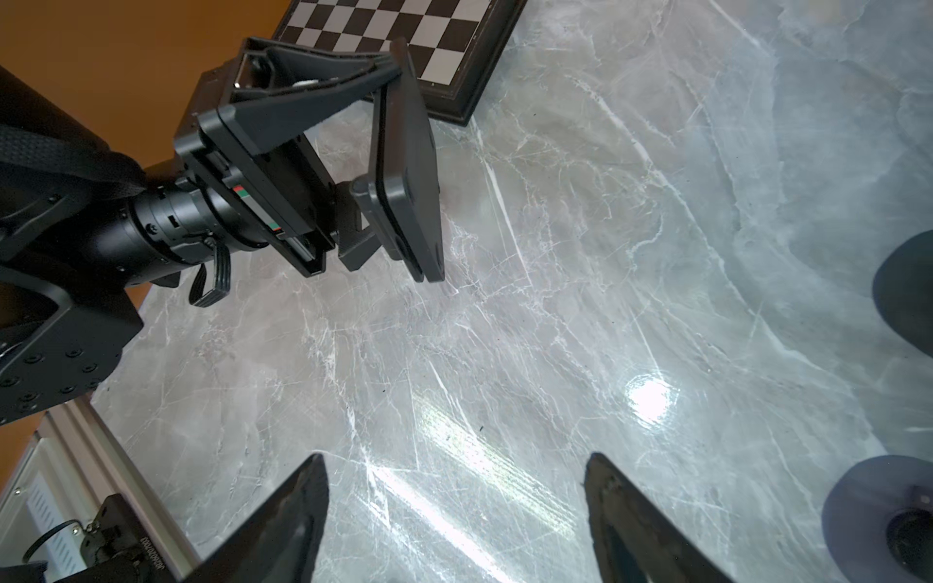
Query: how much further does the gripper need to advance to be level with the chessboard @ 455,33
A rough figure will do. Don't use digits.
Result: Thirty-five centimetres.
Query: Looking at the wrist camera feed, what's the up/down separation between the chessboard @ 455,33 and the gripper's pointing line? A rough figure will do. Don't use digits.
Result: Up fifteen centimetres.
